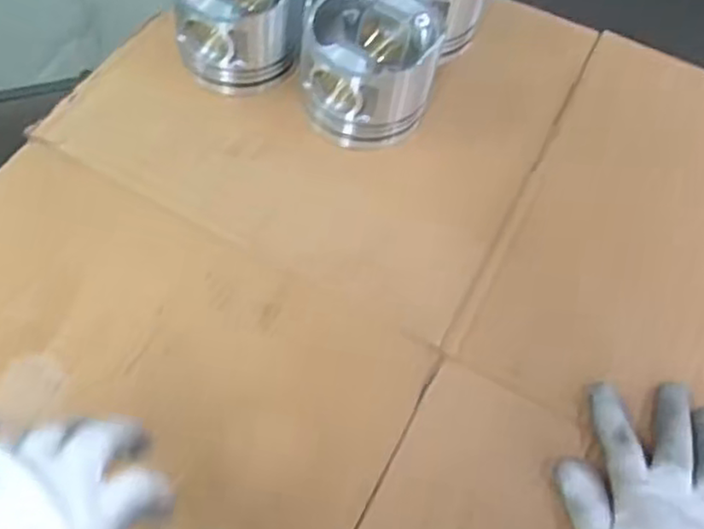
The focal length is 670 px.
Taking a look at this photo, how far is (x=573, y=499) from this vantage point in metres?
0.444

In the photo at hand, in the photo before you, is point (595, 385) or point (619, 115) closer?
point (595, 385)

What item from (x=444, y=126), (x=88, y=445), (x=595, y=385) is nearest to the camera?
(x=88, y=445)

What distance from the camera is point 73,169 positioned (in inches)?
20.87

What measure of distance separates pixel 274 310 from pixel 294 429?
8.8cm

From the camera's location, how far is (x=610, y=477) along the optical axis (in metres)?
0.454

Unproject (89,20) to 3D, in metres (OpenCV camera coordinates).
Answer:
(-0.560, -0.518, 1.347)

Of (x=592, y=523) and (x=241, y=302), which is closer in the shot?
(x=592, y=523)

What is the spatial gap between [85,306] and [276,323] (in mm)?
146

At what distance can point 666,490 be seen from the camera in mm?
444

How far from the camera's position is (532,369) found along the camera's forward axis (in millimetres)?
493

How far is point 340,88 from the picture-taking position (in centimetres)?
54.1

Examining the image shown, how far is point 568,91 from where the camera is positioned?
62.2 centimetres

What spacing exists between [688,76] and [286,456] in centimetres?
50.0

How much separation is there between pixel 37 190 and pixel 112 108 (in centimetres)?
10.3

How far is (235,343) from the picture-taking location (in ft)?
1.599

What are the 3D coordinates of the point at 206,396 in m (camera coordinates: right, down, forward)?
(-0.105, 0.093, 0.473)

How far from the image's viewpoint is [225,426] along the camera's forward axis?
1.525 feet

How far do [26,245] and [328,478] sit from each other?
0.290 m

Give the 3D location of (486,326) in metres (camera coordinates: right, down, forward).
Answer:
(0.097, 0.044, 0.502)

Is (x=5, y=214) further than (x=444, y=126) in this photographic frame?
No

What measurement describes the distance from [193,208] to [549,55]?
1.203ft

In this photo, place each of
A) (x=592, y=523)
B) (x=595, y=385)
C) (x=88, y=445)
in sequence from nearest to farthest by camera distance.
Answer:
(x=88, y=445) → (x=592, y=523) → (x=595, y=385)
